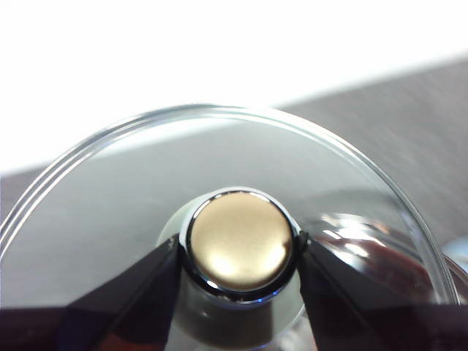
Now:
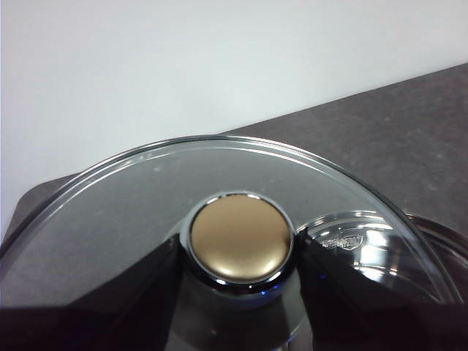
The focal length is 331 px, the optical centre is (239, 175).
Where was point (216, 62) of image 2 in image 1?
[187, 52]
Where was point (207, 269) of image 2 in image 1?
moved
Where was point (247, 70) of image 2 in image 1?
[219, 63]
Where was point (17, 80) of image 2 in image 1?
out of view
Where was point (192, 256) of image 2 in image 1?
moved
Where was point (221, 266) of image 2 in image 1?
moved
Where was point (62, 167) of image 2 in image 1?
[14, 160]
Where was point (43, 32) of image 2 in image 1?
out of view
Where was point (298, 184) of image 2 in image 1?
hidden
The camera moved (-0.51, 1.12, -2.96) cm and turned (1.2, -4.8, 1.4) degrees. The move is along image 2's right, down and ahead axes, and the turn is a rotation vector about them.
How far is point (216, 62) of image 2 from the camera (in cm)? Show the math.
Match in image 1: (187, 52)
Lens distortion: small
Without the rotation = (187, 52) rotated by (-1.2, 4.8, -1.4) degrees = (213, 62)
Parallax in x = 213 - 216 = -3 px, too small to triangulate
Estimated depth: about 68.5 cm
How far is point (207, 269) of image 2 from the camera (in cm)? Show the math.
Match in image 1: it moved, so can't triangulate
Estimated depth: about 11.2 cm
